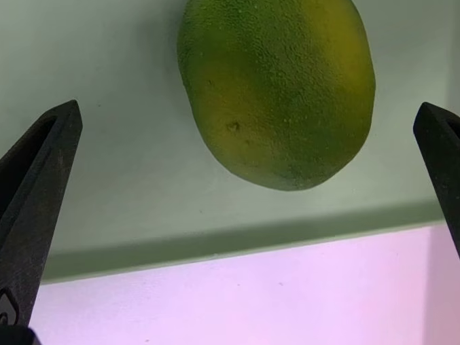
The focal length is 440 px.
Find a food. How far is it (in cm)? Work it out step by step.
Position in the image: (275, 64)
Endpoints: (186, 90), (366, 36)
Apparent span = √((366 - 186)² + (90 - 36)²) = 188 px
Real span ≈ 5.7 cm
Depth = focal length × real span / apparent span = 440 × 5.7 / 188 = 13.3 cm
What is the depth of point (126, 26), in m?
0.175
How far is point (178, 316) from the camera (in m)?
0.229
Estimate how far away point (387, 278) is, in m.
0.241
